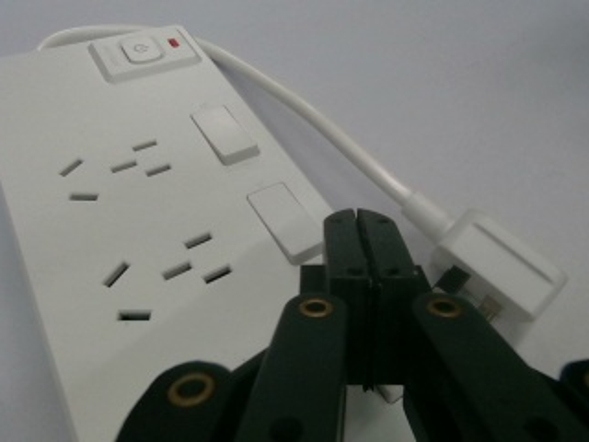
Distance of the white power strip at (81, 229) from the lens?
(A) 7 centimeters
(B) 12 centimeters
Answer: (B) 12 centimeters
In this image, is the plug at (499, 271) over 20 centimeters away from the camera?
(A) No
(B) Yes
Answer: (A) No
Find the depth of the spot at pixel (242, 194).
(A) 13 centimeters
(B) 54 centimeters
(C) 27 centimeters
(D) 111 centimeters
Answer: (A) 13 centimeters
